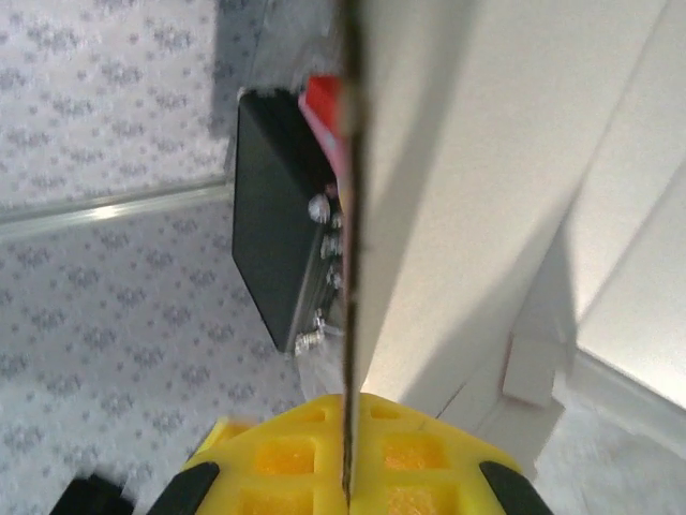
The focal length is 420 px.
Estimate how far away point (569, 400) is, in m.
0.272
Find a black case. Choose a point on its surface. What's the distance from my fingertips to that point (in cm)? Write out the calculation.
Where the fingertips would meet: at (349, 416), depth ≈ 9.3 cm
Black case: at (284, 171), depth ≈ 40.7 cm
Ahead = object depth − fingertip depth = 40.7 − 9.3 = 31.4 cm
Right of the fingertips ≈ -5.9 cm
Down from the fingertips ≈ -12.0 cm
Total distance = √(ahead² + right² + down²) = √(31.4² + (-5.9)² + (-12.0)²) = 34.1 cm
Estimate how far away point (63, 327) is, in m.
0.706
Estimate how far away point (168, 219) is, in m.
0.841
